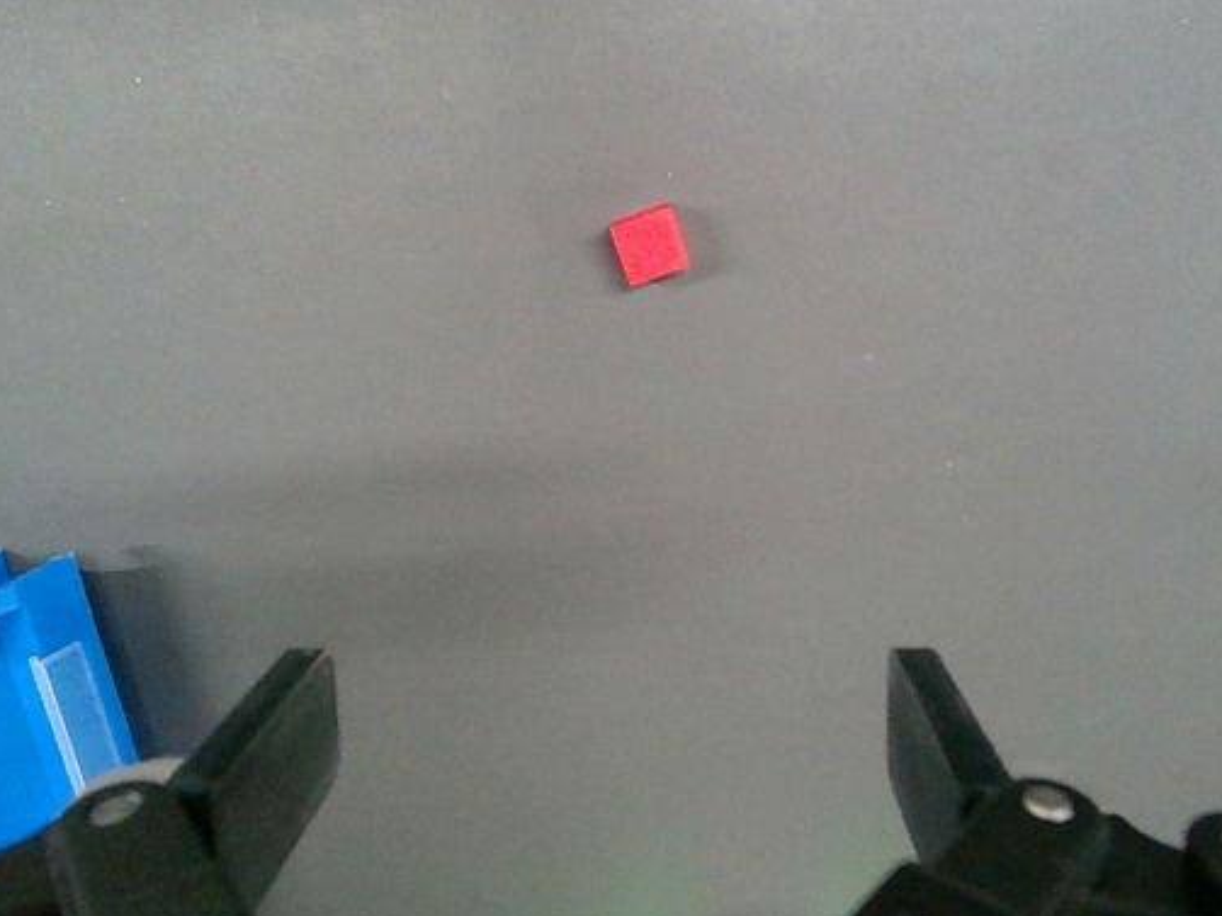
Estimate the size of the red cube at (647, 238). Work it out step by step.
True size ≈ 4.0 cm
Edges: (639, 212), (661, 278)
Size in pixels = √((661 − 639)² + (278 − 212)²) = 70 px
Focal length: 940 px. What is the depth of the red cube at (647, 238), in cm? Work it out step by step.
Distance from the camera = focal length × true size / size in pixels = 940 × 4.0 / 70 = 53.7 cm
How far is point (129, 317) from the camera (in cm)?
56.4
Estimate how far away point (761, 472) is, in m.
0.58
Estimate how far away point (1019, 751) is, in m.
0.62
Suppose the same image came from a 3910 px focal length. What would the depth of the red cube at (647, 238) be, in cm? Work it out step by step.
Distance from the camera = focal length × true size / size in pixels = 3910 × 4.0 / 70 = 223.4 cm
